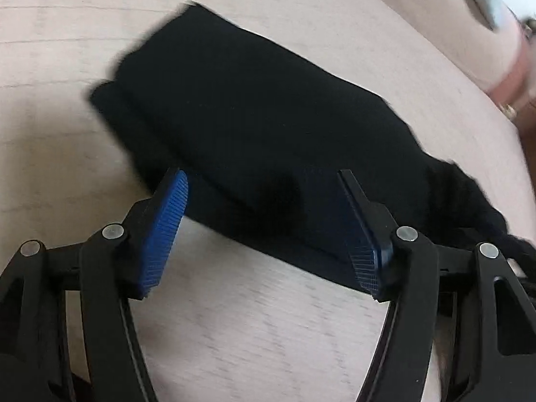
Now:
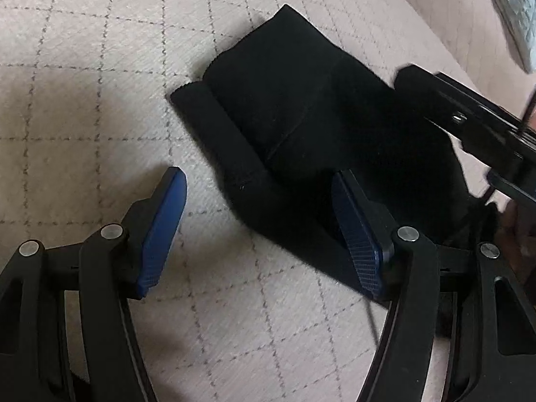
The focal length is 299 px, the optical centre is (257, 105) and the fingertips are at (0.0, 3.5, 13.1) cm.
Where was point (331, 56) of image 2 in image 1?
[244, 42]
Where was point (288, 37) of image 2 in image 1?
[196, 31]
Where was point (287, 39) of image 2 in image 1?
[195, 33]
